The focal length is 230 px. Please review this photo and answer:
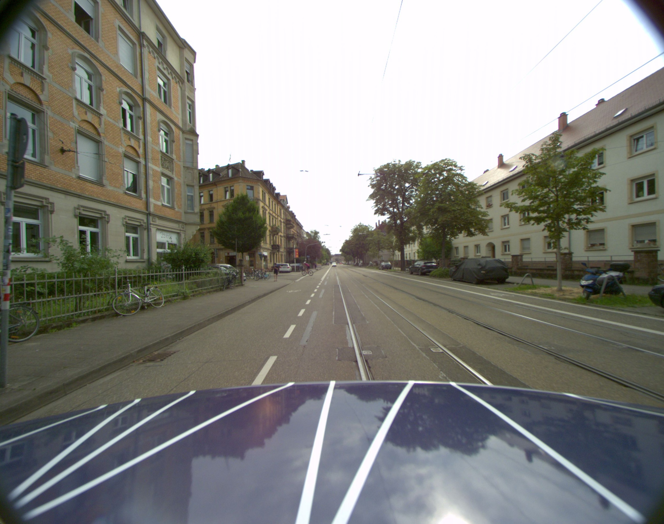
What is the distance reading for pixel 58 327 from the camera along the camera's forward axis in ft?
17.6

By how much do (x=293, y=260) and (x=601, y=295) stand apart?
54525mm

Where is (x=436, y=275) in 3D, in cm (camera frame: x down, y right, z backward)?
(98, 930, -2103)

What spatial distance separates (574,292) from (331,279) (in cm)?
1616

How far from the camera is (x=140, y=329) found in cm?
593

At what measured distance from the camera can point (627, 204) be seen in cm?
1565

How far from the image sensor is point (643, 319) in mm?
6620

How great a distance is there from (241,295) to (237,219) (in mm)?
13221

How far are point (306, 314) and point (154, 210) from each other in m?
14.8

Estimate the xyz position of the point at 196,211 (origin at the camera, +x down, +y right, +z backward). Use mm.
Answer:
(-4543, -11872, -20177)

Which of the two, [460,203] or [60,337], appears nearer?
[60,337]

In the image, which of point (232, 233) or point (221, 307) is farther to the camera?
point (232, 233)

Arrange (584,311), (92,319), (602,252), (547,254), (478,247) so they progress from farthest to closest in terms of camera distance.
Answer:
(478,247) > (547,254) > (602,252) > (584,311) > (92,319)

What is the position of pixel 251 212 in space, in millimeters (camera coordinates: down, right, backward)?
(-5390, -8448, -23996)

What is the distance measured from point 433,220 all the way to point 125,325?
2092 centimetres

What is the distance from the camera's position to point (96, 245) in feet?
41.0

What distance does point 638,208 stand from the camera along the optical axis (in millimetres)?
15084

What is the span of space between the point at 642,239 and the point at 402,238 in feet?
65.5

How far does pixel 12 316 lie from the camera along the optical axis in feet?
14.6

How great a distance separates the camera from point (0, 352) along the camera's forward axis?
14.1 feet

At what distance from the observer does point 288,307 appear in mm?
9109

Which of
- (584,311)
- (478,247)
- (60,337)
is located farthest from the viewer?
(478,247)

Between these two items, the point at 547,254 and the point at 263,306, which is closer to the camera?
the point at 263,306
